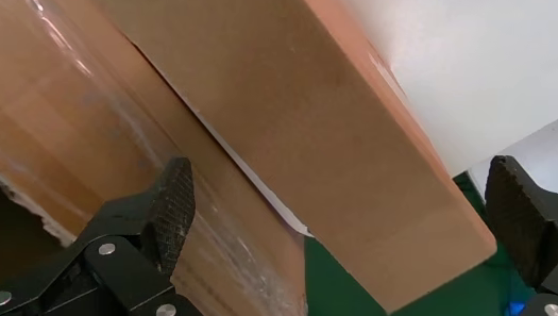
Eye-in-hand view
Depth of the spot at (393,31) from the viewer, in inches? 13.3 in
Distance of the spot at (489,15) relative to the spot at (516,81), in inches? 2.4 in
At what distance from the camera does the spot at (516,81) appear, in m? 0.352 m
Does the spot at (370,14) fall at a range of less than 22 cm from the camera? nope
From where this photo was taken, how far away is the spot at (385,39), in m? 0.342 m
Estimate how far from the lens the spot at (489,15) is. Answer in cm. 32.7 cm
